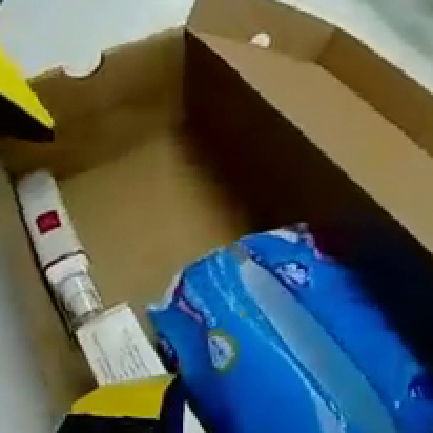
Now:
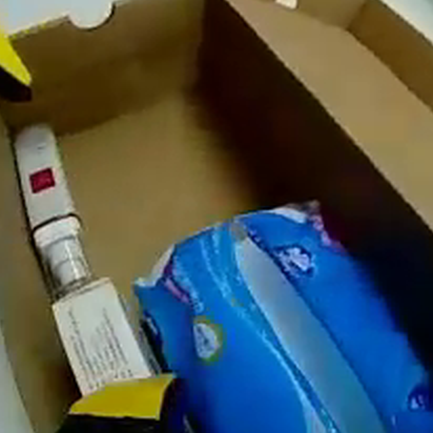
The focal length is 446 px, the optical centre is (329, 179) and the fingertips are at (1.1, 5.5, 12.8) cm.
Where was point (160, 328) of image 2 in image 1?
[175, 347]
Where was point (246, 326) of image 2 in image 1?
[257, 335]
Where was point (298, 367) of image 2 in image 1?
[307, 369]
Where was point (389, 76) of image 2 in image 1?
[362, 104]
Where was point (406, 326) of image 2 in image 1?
[400, 325]
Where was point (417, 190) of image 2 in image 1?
[398, 204]
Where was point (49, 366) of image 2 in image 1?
[75, 389]
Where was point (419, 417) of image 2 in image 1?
[419, 405]
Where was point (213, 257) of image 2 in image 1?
[219, 277]
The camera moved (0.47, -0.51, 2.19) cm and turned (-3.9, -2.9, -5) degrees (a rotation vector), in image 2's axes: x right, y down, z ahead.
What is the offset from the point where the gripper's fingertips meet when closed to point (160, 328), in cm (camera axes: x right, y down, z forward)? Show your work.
Same point in image 1: (175, 347)
Lens distortion: significant, but it mostly cancels in the depth
Without the rotation = (175, 347) rotated by (3.9, 2.9, 5) degrees = (191, 298)
Parallax in x = 191 − 160 = 31 px
Pixels from centre = 191 − 329 = -138 px
Depth = (focal length × move right − pixels from centre × move ahead) ÷ parallax = (446 × 0.47 − (-138) × 2.19) ÷ 31 = (209.62 − (-302.22)) ÷ 31 = 511.84 ÷ 31 = 16.5 cm
Right of the camera ≈ -6.9 cm
Down from the camera ≈ 6.1 cm
From the fingertips = (right, down, depth) − fingertips = (-6.9, 6.1, 16.5) − (1.1, 5.5, 12.8) = (-8.0, 0.6, 3.7) cm
If I closed now, would that point be between the fingertips? no
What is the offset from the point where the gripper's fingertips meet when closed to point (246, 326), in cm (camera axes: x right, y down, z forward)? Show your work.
Same point in image 1: (257, 335)
Lens distortion: significant, but it mostly cancels in the depth
Without the rotation = (257, 335) rotated by (3.9, 2.9, 5) degrees = (270, 295)
Parallax in y = 295 − 326 = -31 px
Pixels from centre = 295 − 179 = 116 px
Depth = (focal length × move down − pixels from centre × move ahead) ÷ parallax = (446 × (-0.51) − 116 × 2.19) ÷ (-31) = (-227.46 − 254.04) ÷ (-31) = -481.5 ÷ (-31) = 15.5 cm
Right of the camera ≈ -3.0 cm
Down from the camera ≈ 5.4 cm
From the fingertips = (right, down, depth) − fingertips = (-3.0, 5.4, 15.5) − (1.1, 5.5, 12.8) = (-4.1, -0.1, 2.7) cm
If I closed now, would that point be between the fingertips? no
